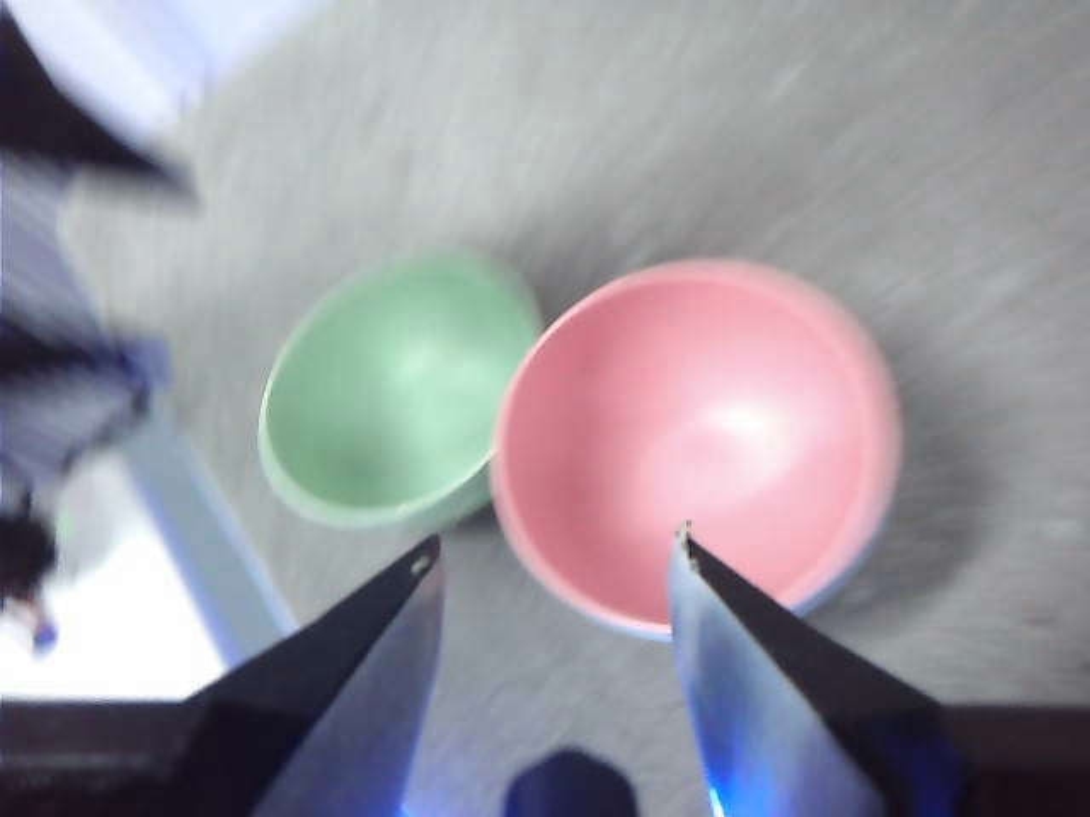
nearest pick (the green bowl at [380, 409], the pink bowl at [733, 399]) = The pink bowl
